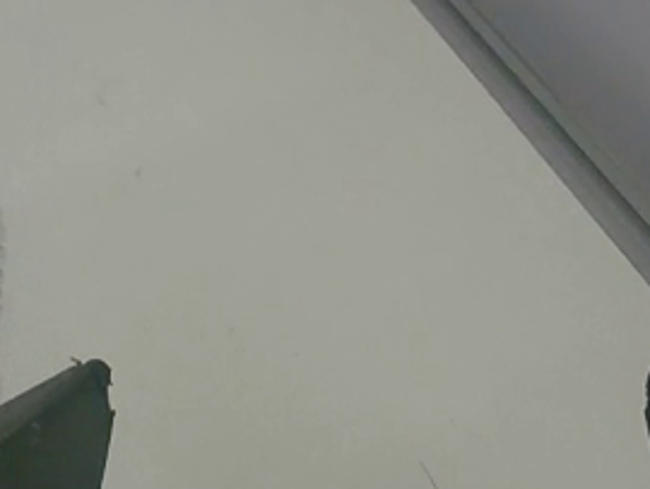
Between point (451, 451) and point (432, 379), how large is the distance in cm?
3.6

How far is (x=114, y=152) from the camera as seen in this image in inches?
20.65

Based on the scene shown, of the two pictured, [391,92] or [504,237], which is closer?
[504,237]

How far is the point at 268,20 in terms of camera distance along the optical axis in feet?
1.886

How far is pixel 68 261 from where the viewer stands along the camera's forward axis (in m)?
0.482

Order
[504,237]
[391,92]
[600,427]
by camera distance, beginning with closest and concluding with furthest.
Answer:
[600,427]
[504,237]
[391,92]

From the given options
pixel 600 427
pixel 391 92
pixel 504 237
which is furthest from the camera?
pixel 391 92

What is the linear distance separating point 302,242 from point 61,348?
12.5 centimetres

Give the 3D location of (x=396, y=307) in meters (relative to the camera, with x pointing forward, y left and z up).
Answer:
(0.439, -0.034, -0.029)

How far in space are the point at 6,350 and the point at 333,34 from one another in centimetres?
25.7

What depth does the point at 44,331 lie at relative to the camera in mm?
458

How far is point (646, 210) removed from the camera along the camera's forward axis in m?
0.480

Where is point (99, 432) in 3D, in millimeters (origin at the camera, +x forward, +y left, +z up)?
(145, 34, -29)

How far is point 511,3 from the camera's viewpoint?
1.839ft

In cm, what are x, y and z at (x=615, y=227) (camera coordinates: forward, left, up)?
(47.5, -14.9, 0.9)

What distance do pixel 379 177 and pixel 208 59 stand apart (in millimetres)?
141

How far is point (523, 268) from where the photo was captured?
443 mm

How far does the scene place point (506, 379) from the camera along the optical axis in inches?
16.12

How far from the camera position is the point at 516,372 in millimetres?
410

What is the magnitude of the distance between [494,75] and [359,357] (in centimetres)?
21.4

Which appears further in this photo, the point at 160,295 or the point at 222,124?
the point at 222,124

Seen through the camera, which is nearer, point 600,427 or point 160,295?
point 600,427

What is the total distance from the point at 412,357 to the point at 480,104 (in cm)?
16.1
